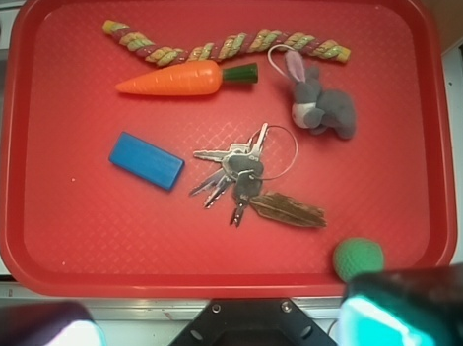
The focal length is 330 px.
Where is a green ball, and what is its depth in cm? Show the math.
Location: (359, 259)
Endpoints: (333, 264), (381, 249)
Size in the image = √((381 - 333)² + (264 - 249)²) = 50 px
Actual size ≈ 4.2 cm
Depth = focal length × actual size / size in the image = 330 × 4.2 / 50 = 27.7 cm
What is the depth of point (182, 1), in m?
0.312
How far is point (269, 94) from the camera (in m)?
0.306
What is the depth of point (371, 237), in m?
0.296
